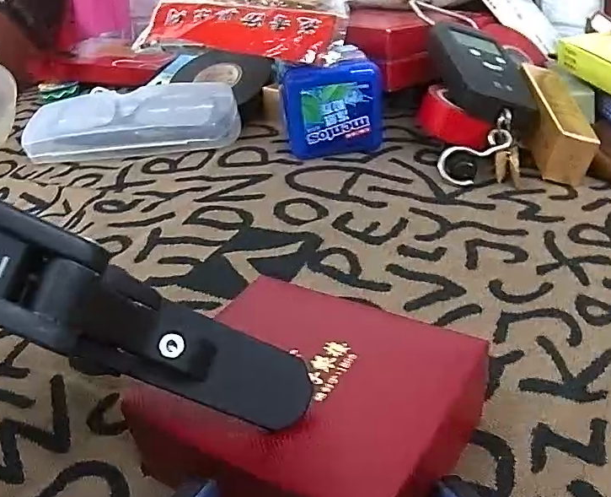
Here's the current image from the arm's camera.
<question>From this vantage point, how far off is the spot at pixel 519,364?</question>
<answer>20.7cm</answer>
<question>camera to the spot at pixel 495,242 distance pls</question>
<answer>27.9cm</answer>
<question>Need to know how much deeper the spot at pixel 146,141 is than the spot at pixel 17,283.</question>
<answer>30.1cm</answer>
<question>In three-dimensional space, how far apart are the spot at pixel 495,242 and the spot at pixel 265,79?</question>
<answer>22.4cm</answer>
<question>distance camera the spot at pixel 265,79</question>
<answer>43.4cm</answer>
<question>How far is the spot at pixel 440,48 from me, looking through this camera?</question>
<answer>35.6cm</answer>
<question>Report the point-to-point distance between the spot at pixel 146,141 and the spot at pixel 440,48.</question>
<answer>19.1cm</answer>
